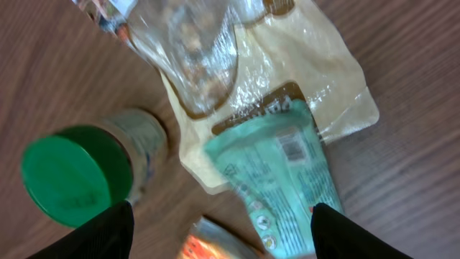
Q: lateral offset of the green-lidded jar from the gripper fingers (mm)? Roughly is fine.
A: 81 mm left
Q: How far does the arm still need to advance before the fingertips are even with the green-lidded jar (mm)? Roughly is fine.
A: 43 mm
